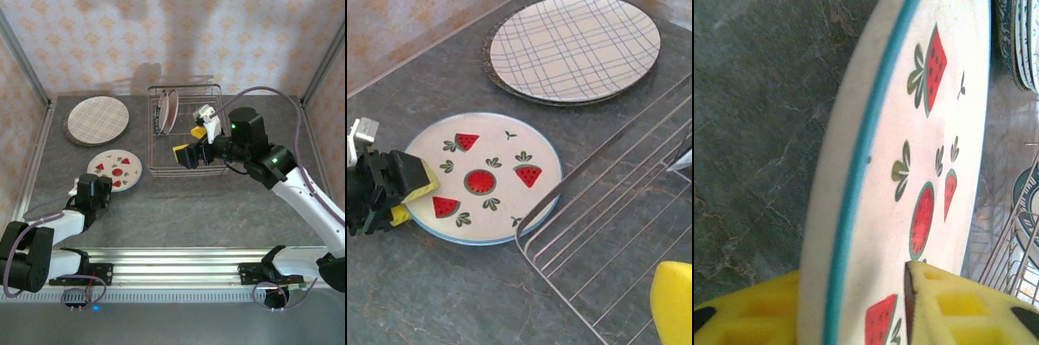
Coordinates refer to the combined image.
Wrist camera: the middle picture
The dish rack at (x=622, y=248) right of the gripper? yes
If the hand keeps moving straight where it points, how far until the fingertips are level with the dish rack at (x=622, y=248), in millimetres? 265 millimetres ahead.
